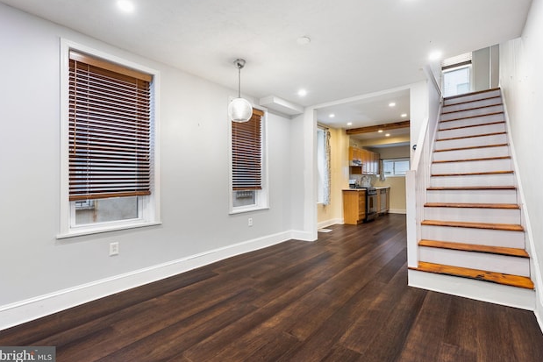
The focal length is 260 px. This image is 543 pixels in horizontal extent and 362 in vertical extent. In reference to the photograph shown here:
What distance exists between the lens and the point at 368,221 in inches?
280

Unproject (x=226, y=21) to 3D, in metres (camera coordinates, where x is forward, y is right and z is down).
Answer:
(2.30, -0.39, -1.40)

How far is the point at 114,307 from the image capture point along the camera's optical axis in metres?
2.35

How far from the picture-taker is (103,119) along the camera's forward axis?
264 centimetres

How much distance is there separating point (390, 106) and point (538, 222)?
332cm

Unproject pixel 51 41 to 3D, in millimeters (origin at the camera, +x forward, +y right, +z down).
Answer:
(2314, -1913, -1215)

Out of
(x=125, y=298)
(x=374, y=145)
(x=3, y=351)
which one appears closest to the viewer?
(x=3, y=351)

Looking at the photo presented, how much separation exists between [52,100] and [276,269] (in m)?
2.85

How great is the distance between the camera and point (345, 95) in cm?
428

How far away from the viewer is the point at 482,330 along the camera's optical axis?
1.88 meters

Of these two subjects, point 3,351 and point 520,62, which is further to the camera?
point 520,62

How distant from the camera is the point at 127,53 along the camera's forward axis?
282 cm

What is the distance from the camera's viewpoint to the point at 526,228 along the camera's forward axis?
2408 mm

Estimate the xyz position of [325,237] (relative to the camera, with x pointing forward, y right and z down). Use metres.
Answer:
(5.16, 1.06, 1.10)

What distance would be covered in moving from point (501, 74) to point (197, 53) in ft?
16.7

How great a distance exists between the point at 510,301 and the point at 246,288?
2.33m

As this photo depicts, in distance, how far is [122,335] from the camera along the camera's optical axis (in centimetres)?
191

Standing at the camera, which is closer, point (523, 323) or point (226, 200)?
point (523, 323)

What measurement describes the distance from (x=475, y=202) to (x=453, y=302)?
1340 millimetres

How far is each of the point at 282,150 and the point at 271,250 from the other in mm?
1802

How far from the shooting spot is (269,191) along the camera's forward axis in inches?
181

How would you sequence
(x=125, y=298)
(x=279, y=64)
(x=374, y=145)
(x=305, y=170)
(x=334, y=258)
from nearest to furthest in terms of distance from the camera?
1. (x=125, y=298)
2. (x=279, y=64)
3. (x=334, y=258)
4. (x=305, y=170)
5. (x=374, y=145)

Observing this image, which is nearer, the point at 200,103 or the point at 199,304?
the point at 199,304
